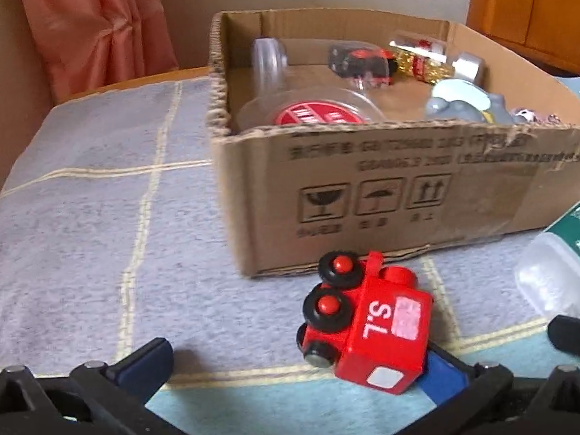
(1) For a two-finger grasp, how wide is the red toy train, in centimetres? Reply in plain English.
Solution: My estimate is 4.9 cm.
